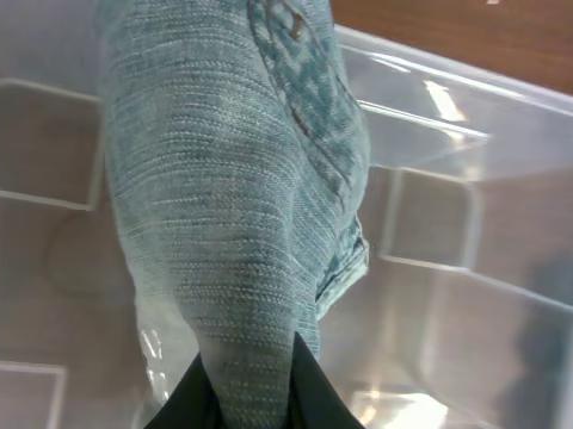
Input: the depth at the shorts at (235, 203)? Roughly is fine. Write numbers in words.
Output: Nine centimetres
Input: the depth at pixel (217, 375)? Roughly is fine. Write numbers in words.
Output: Seven centimetres
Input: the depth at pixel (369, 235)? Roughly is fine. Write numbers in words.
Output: Thirty centimetres
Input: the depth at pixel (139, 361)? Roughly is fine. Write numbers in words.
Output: Twenty-five centimetres
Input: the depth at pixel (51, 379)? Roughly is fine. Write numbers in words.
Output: Twenty-four centimetres
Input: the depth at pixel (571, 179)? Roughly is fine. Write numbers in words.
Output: Thirty-six centimetres
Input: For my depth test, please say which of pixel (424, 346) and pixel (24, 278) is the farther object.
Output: Pixel (424, 346)
